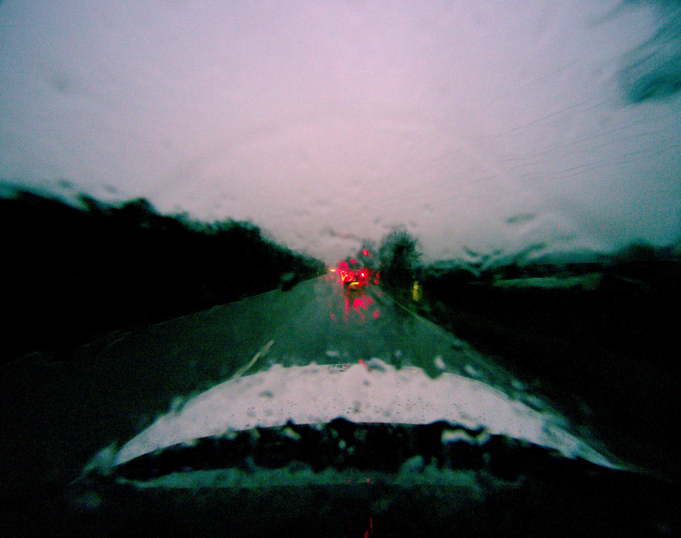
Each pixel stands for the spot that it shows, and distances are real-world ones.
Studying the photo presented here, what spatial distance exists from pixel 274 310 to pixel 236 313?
128cm

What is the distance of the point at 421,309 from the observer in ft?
29.7

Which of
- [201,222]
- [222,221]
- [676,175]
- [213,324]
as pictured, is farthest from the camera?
[222,221]

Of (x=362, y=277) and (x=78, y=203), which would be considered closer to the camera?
(x=78, y=203)

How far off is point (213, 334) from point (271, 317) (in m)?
2.29

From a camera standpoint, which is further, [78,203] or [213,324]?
[78,203]

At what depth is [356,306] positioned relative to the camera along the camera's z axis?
58.3 feet

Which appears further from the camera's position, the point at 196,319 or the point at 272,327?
the point at 196,319

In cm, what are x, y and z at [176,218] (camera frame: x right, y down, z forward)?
(-1022, -293, 1544)

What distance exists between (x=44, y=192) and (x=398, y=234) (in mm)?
33961

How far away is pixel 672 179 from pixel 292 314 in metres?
20.0

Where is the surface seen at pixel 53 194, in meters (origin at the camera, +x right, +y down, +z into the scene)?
(-11.50, -2.84, 10.03)

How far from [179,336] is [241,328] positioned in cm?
142

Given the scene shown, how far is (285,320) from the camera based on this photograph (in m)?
7.87

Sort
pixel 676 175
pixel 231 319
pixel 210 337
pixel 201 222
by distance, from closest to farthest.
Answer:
1. pixel 210 337
2. pixel 231 319
3. pixel 676 175
4. pixel 201 222

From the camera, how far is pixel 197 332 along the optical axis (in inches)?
252

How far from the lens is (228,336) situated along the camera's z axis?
6.05 metres

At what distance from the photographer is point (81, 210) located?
35.6ft

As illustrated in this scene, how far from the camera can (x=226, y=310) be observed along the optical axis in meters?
9.78

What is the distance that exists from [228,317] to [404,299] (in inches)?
293

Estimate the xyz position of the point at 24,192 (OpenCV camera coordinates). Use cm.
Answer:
(-1262, -292, 1001)

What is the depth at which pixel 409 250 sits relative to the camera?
109ft

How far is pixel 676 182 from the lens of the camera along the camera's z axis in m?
12.9
